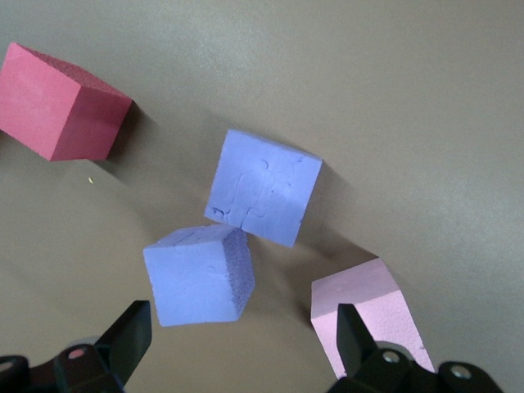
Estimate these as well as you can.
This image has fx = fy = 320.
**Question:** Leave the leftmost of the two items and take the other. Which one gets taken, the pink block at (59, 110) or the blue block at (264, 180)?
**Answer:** the blue block

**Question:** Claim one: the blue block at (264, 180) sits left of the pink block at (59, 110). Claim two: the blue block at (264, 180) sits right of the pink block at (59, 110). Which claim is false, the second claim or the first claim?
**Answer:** the first claim

